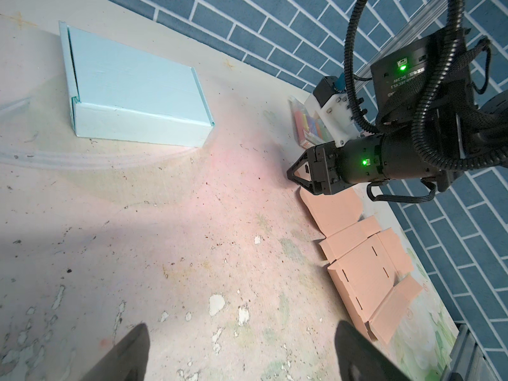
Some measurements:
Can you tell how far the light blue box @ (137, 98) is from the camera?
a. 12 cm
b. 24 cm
b
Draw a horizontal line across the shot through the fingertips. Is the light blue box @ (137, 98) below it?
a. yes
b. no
b
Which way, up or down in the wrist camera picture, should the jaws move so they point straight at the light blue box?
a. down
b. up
b
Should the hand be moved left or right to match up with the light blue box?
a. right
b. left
b
